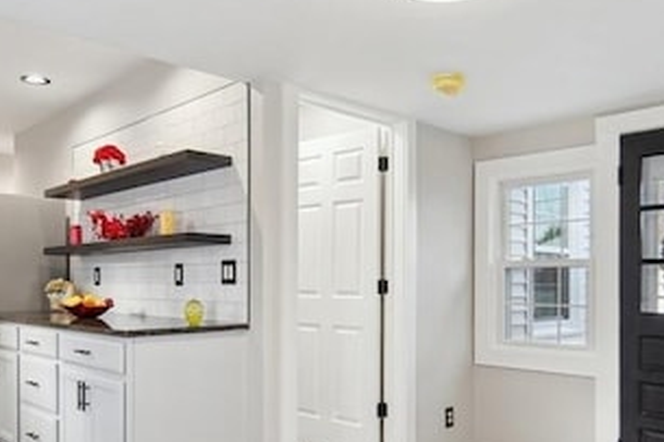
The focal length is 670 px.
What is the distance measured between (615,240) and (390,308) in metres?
1.35

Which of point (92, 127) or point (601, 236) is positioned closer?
point (601, 236)

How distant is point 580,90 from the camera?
3624 millimetres

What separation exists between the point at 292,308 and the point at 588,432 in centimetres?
199

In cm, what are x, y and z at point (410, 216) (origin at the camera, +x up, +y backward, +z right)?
(1, -414, 48)

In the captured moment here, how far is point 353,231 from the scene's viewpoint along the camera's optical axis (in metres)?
4.37

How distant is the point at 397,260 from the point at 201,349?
140 centimetres

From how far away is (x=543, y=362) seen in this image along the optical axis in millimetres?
4160

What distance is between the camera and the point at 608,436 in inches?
149

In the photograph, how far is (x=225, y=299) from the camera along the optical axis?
3667 mm

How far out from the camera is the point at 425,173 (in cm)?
428

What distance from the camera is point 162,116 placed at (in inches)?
168

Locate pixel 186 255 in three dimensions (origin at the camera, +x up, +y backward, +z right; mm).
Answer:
(-219, -4027, -873)

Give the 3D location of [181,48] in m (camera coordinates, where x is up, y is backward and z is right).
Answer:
(0.74, -3.05, -0.66)

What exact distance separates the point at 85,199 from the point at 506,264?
3.05m

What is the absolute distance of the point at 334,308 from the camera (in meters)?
4.44

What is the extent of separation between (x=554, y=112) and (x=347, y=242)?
1.47m

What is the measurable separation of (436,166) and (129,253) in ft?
6.94

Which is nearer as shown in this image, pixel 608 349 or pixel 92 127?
pixel 608 349

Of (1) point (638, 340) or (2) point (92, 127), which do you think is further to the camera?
(2) point (92, 127)

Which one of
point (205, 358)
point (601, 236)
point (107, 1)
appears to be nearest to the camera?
point (107, 1)

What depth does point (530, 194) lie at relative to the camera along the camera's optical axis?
14.6ft

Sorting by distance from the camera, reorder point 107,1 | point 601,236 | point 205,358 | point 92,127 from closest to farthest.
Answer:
point 107,1 → point 205,358 → point 601,236 → point 92,127
